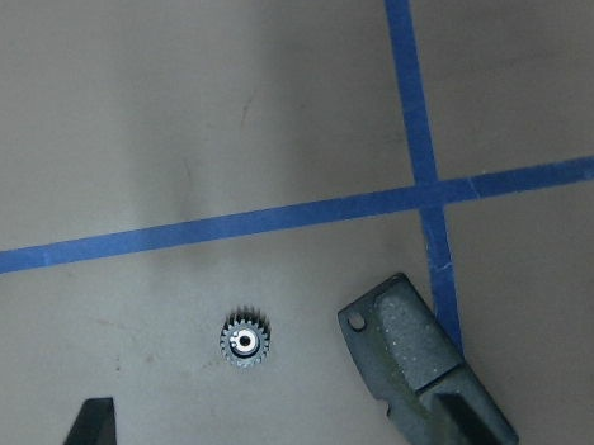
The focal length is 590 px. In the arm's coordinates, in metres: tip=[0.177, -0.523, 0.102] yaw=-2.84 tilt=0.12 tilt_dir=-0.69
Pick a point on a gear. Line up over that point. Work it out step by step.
Gear: pixel (244, 335)
Where the gripper would land: (270, 333)
Gap right in the image ~ -0.011 m
Gap up in the image ~ -0.001 m
Image right, in the arm's axes = (cos(yaw), sin(yaw)) = (cos(-2.84), sin(-2.84)) = (-0.955, -0.297)
Image up, in the arm's axes = (-sin(yaw), cos(yaw)) = (0.297, -0.955)
Move = gap right * image right + gap up * image up = -0.011 * (-0.955, -0.297) + (-0.001) * (0.297, -0.955) = (0.010, 0.004) m
Goal = tip + move = (0.177, -0.523) + (0.010, 0.004) = (0.187, -0.519) m
Length of the move = sqrt(0.010**2 + 0.004**2) = 0.011 m
Lined up before the move (within 0.02 m)? 0.011 < 0.02, so yes
